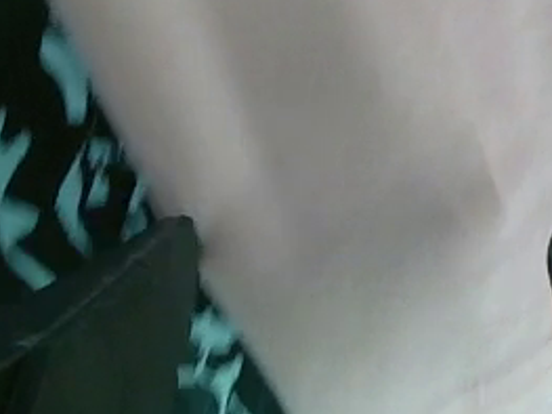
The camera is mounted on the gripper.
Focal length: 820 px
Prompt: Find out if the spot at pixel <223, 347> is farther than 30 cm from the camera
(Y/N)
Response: N

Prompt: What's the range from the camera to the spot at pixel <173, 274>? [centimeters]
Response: 14.1

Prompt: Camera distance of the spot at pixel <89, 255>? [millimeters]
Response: 155

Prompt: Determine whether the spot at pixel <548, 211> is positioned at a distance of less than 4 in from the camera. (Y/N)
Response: N

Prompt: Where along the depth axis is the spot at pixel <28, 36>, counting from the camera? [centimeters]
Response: 14.1

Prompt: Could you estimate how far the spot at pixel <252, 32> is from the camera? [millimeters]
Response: 150

